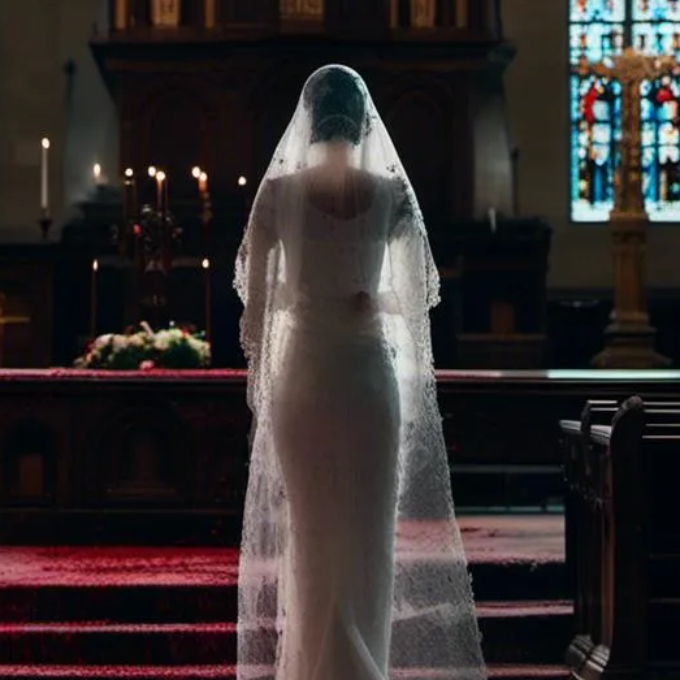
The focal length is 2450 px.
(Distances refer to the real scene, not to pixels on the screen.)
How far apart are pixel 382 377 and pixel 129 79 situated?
14715mm

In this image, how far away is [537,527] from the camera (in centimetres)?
1308

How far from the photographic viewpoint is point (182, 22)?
2145 cm

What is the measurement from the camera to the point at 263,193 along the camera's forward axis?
283 inches

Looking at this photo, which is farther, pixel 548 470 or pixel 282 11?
pixel 282 11

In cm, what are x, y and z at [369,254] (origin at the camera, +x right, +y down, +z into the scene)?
(9, -25, 712)

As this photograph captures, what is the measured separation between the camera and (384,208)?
23.4 ft

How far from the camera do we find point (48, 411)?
1228 cm

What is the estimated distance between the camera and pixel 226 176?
70.7ft

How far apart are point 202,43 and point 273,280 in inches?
566

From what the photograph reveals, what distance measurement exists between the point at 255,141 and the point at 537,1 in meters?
4.79

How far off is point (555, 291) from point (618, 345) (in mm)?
4264

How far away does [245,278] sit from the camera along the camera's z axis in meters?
7.39

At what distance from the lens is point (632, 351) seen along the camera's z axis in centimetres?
2013

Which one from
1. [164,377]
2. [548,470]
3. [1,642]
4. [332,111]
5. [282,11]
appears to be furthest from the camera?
[282,11]

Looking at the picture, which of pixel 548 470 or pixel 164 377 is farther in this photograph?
pixel 548 470

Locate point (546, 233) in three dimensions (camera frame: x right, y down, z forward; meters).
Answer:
(1.74, -0.90, 20.71)

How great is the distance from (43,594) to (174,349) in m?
3.47

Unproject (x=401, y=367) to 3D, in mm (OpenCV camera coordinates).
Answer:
(183, 82, 7370)

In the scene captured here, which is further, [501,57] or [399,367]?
[501,57]

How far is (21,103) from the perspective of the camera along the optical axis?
82.3 feet

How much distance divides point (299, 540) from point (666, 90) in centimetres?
1847

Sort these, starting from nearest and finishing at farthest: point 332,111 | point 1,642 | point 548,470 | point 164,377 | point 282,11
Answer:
point 332,111 → point 1,642 → point 164,377 → point 548,470 → point 282,11
